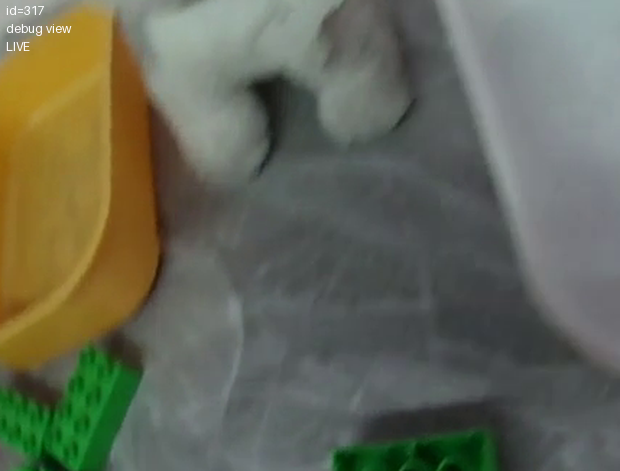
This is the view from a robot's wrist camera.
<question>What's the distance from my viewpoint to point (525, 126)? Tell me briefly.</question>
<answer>Around 28.0 centimetres.</answer>
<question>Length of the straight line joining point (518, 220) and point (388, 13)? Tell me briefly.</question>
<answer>Around 19.6 centimetres.</answer>
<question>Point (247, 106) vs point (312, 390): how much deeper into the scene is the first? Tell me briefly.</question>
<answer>Estimated 5.2 centimetres.</answer>
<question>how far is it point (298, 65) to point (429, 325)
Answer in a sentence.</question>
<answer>It comes to 13.0 centimetres.</answer>
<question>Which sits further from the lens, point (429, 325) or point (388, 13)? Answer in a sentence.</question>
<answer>Point (388, 13) is the more distant one.</answer>
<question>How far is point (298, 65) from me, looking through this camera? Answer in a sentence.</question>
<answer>Point (298, 65) sits about 27.0 centimetres away.</answer>
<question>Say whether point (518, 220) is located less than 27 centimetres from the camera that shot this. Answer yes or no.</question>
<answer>yes</answer>
